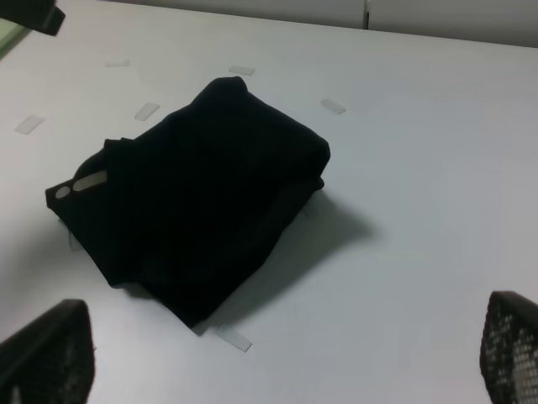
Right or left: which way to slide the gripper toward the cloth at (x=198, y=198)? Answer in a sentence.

For alignment with the cloth at (x=198, y=198), the direction of travel is left.

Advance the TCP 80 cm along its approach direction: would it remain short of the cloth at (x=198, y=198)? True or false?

False.

